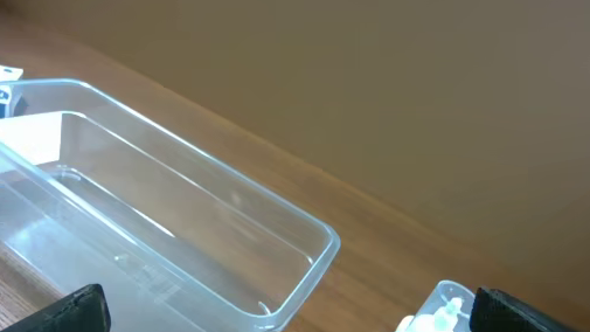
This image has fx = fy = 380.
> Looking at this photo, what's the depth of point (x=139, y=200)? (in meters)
0.403
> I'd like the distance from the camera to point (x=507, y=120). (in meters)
0.522
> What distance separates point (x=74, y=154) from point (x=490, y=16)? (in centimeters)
53.2
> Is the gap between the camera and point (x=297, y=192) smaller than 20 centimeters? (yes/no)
no
